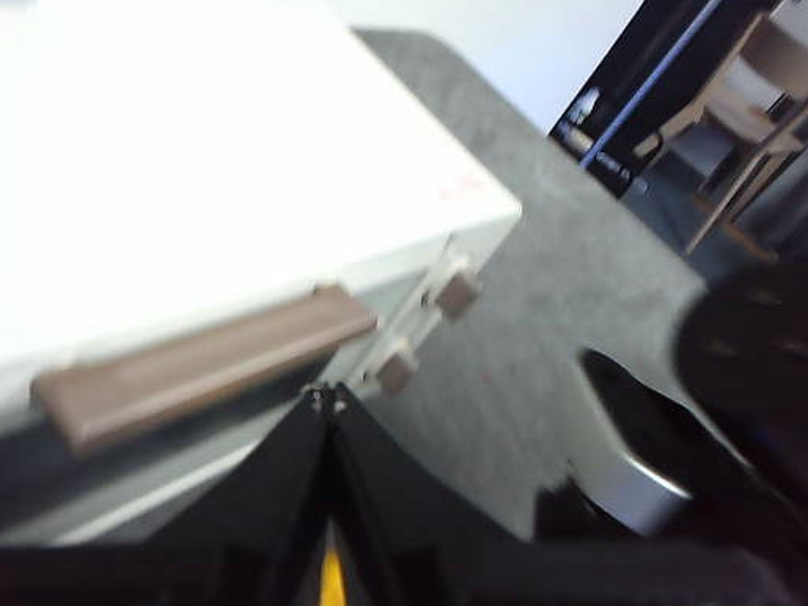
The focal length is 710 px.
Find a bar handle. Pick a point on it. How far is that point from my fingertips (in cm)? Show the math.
Where the fingertips would meet: at (333, 434), depth ≈ 12.3 cm
Bar handle: at (208, 365), depth ≈ 24.9 cm
Ahead = object depth − fingertip depth = 24.9 − 12.3 = 12.6 cm
Right of the fingertips ≈ -4.3 cm
Down from the fingertips ≈ 0.6 cm
Distance = √(ahead² + right² + down²) = √(12.6² + (-4.3)² + 0.6²) = 13.3 cm
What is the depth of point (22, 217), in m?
0.25
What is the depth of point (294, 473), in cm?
9.5
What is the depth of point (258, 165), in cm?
32.7
